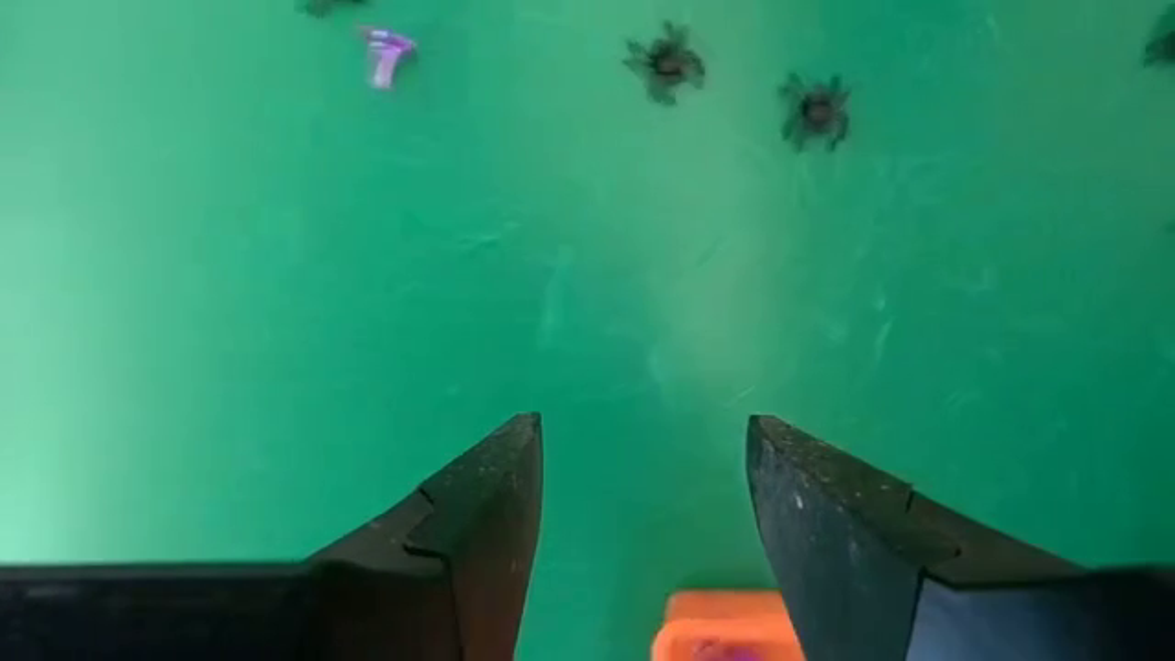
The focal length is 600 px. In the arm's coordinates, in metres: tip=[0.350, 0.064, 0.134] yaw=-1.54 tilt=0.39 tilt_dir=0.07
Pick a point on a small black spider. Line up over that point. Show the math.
Small black spider: at (667, 65)
Going straight down, the gripper lands at: (623, 397)
Gap right in the picture: about 0.019 m
Gap up in the picture: about 0.137 m
Picture right, in the arm's axes = (cos(yaw), sin(yaw)) = (cos(-1.54), sin(-1.54)) = (0.031, -1.000)
Picture up, in the arm's axes = (-sin(yaw), cos(yaw)) = (1.000, 0.031)
Move = gap right * picture right + gap up * picture up = 0.019 * (0.031, -1.000) + 0.137 * (1.000, 0.031) = (0.138, -0.015) m
New position = tip + move = (0.350, 0.064) + (0.138, -0.015) = (0.488, 0.049) m
Length of the move = sqrt(0.138^2 + (-0.015)^2) = 0.139 m
Lined up before moving (within 0.02 m)? 0.139 >= 0.02, so no
